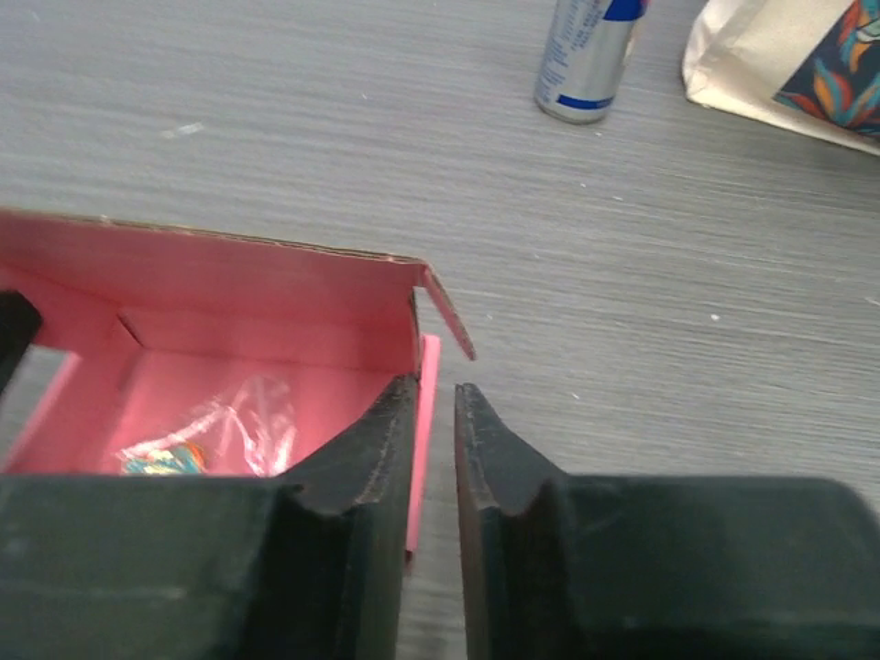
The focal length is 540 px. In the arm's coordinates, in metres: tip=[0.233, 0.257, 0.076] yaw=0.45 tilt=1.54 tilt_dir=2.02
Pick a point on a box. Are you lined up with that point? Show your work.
Box: pixel (249, 316)
Where the gripper would land, going straight down: (426, 485)
Offset right in the image ≈ -0.061 m
Offset up in the image ≈ 0.037 m
Image right, in the arm's axes = (cos(yaw), sin(yaw)) = (cos(0.45), sin(0.45)) = (0.900, 0.435)
Image up, in the arm's axes = (-sin(yaw), cos(yaw)) = (-0.435, 0.900)
Move = offset right · image right + offset up · image up = -0.061 · (0.900, 0.435) + 0.037 · (-0.435, 0.900) = (-0.071, 0.007) m
New position = tip + move = (0.233, 0.257) + (-0.071, 0.007) = (0.162, 0.264) m
Distance to move = √((-0.071)² + 0.007²) = 0.071 m
Lined up (within 0.02 m)? 0.071 ≥ 0.02, so no
